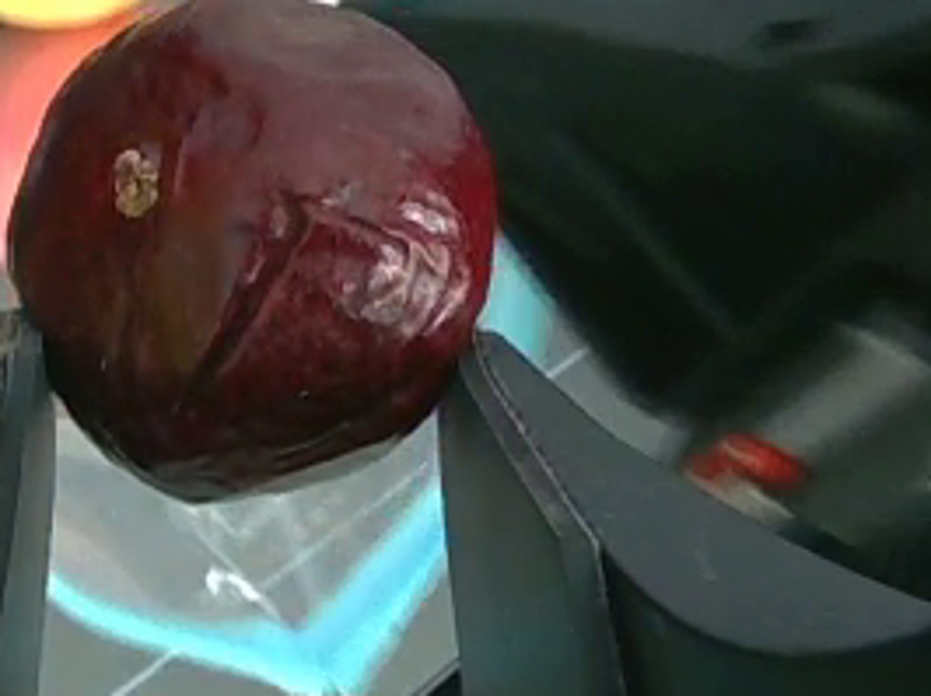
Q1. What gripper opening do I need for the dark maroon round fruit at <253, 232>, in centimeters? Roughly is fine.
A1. 5 cm

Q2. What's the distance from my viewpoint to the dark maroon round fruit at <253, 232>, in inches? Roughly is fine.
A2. 5 in

